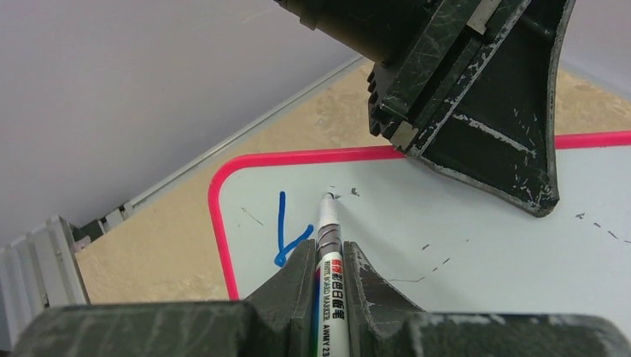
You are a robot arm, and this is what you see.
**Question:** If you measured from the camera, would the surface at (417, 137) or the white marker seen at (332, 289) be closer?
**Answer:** The white marker seen at (332, 289).

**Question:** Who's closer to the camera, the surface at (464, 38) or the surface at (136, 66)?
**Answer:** The surface at (464, 38) is closest.

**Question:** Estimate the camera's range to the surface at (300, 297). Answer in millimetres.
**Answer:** 86 millimeters, roughly.

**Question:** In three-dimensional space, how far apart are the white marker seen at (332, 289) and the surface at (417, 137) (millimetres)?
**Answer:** approx 69 millimeters

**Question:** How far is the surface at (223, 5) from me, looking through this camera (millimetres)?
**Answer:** 505 millimeters.

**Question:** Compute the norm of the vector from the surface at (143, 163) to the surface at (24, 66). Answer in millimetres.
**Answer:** Around 194 millimeters, point to point.

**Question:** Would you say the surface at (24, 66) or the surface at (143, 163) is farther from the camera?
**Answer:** Farther: the surface at (143, 163)

